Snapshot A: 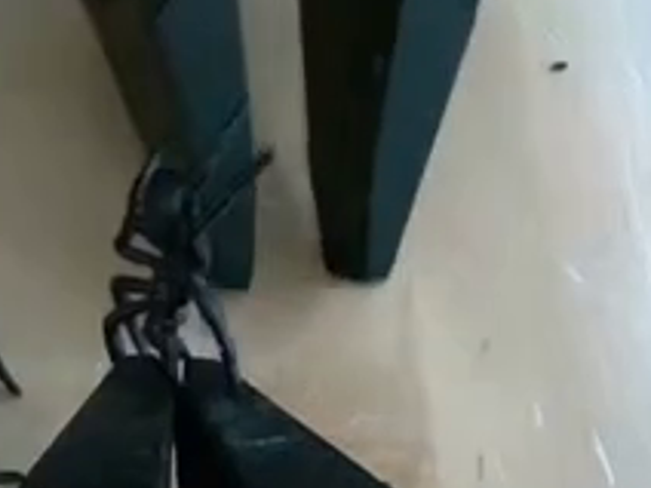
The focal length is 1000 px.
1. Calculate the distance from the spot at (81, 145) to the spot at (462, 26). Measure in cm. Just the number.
5
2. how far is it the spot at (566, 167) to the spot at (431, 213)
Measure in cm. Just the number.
3
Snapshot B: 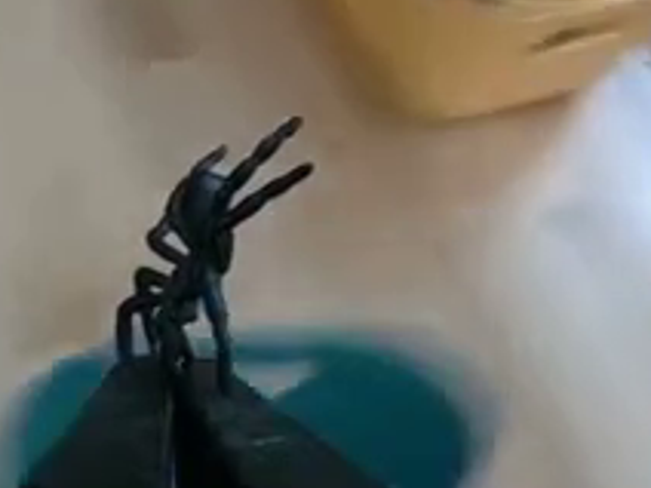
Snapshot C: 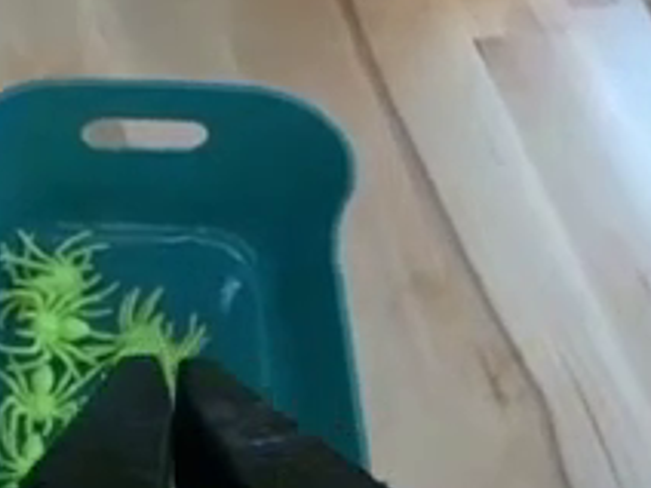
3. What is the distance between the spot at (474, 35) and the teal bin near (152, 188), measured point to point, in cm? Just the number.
15
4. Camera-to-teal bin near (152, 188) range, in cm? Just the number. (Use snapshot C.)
28
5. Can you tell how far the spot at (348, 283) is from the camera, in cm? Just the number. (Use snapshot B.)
30
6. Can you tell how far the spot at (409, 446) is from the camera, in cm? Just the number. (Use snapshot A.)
13
